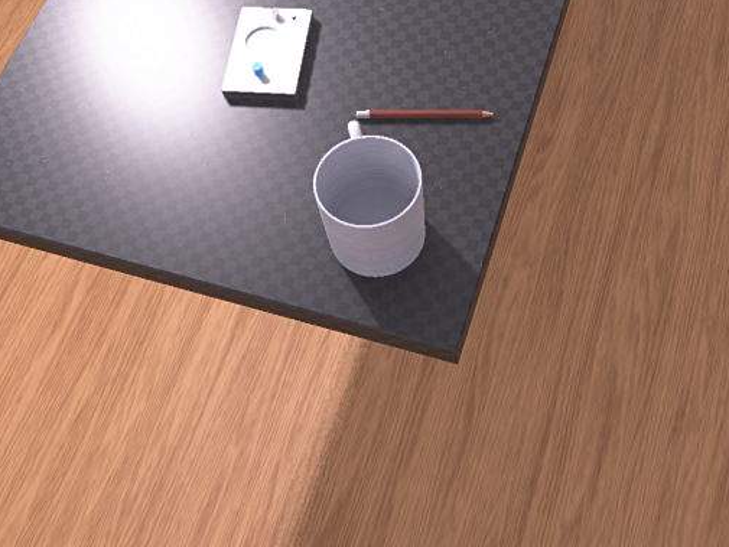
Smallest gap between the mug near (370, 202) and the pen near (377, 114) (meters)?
0.06
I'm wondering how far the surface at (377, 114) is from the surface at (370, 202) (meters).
0.10
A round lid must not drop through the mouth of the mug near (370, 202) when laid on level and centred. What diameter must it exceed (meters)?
0.08
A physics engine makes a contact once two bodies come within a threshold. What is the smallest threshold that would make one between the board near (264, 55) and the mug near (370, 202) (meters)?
0.10
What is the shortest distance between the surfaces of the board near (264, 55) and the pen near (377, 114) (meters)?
0.06
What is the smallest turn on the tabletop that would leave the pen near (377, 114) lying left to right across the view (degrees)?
4
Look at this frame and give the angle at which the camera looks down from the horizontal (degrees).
62
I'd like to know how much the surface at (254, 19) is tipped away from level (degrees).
1
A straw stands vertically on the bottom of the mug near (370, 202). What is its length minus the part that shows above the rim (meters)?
0.08
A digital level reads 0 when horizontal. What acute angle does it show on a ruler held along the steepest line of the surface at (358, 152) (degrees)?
89
